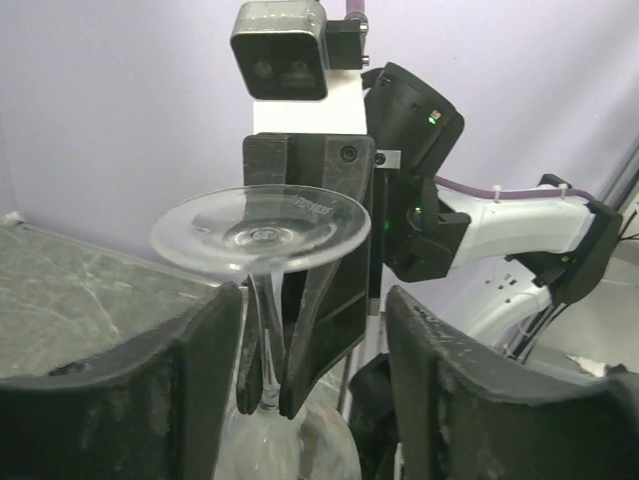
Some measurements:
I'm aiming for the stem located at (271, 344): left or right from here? Left!
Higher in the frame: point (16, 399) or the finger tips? The finger tips
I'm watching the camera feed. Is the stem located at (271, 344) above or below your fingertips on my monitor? Below
